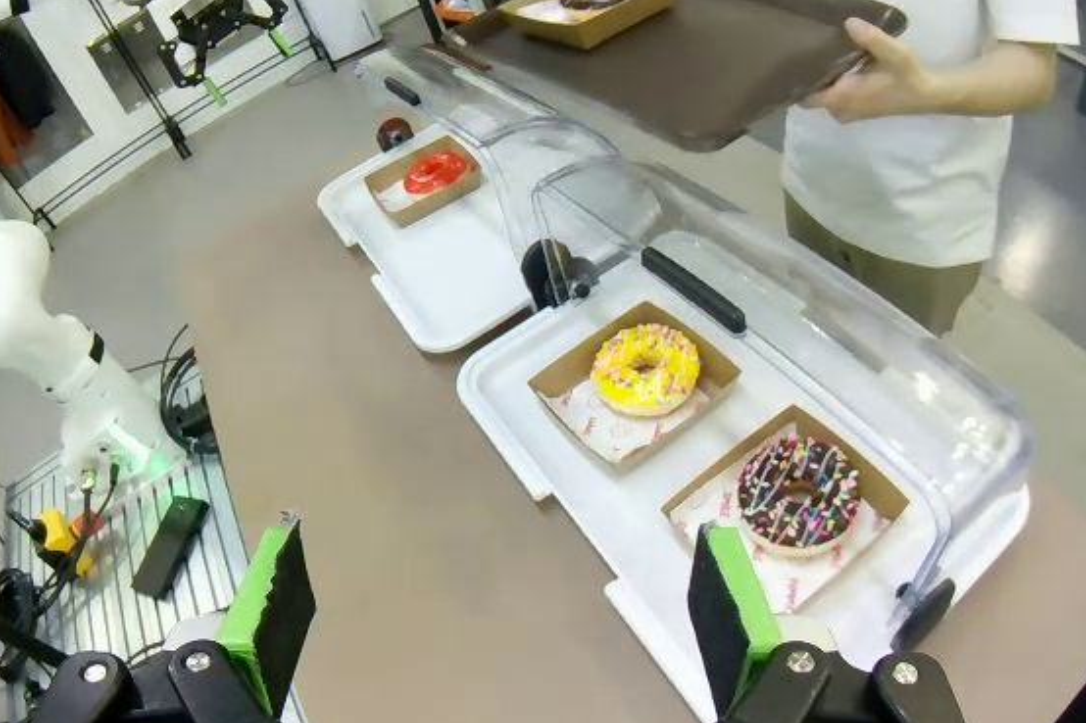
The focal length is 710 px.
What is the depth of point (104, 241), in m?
3.431
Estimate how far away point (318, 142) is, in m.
3.247
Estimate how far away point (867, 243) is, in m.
0.724
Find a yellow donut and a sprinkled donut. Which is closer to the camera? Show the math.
Yellow donut: pixel (645, 373), depth ≈ 60.1 cm
Sprinkled donut: pixel (798, 486), depth ≈ 47.2 cm
Comparison: 47.2 < 60.1
Closer: sprinkled donut
